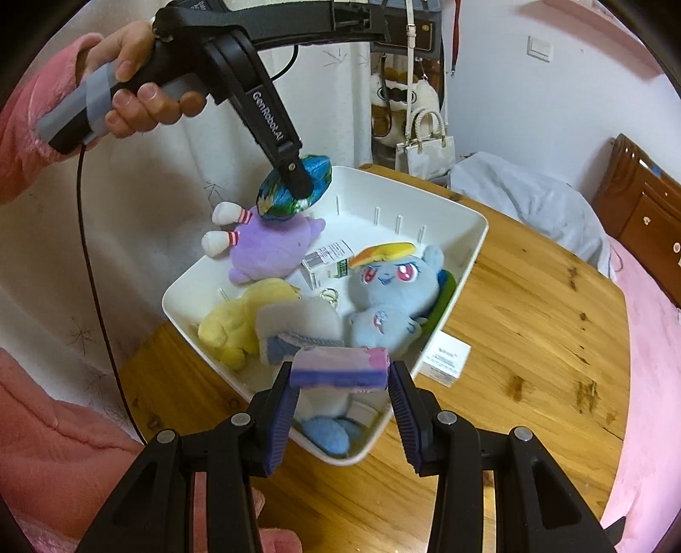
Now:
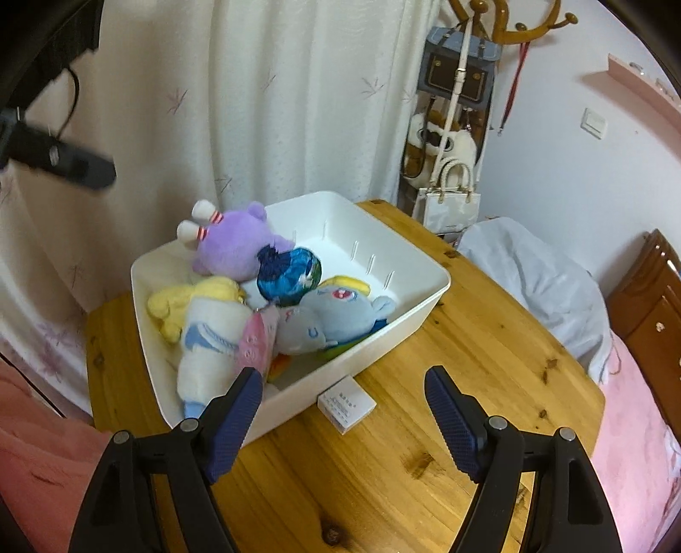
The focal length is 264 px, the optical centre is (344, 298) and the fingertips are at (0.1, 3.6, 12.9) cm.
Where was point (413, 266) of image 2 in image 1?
[446, 216]
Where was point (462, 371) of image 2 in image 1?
[512, 297]
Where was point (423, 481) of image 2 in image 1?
[524, 401]
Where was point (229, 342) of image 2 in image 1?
[325, 340]
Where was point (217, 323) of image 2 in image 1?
[302, 325]
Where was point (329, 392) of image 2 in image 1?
[429, 352]
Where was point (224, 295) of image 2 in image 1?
[284, 295]
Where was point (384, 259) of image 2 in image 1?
[411, 216]
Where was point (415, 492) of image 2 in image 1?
[522, 413]
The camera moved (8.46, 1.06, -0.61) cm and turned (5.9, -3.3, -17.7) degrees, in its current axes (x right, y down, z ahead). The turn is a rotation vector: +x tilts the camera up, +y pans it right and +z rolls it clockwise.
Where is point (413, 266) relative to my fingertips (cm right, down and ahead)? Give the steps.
Same point in image 1: (446, 216)
Lens distortion: too large to triangulate
Estimated depth: about 31.6 cm
Right of the camera: about 8.5 cm
Down from the camera: about -3.9 cm
Offset = (right, down, depth) - fingertips = (8.5, -3.9, 31.6) - (0.1, 3.6, 12.9) = (8.4, -7.5, 18.7) cm
If I closed now, would that point be between the fingertips? no
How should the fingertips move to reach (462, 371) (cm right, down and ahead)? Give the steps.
Same point in image 1: (512, 297)
Lens distortion: too large to triangulate
Estimated depth: about 29.6 cm
Right of the camera: about 14.6 cm
Down from the camera: about 9.0 cm
Offset = (right, down, depth) - fingertips = (14.6, 9.0, 29.6) - (0.1, 3.6, 12.9) = (14.5, 5.4, 16.7) cm
If I closed now, would that point be between the fingertips? no
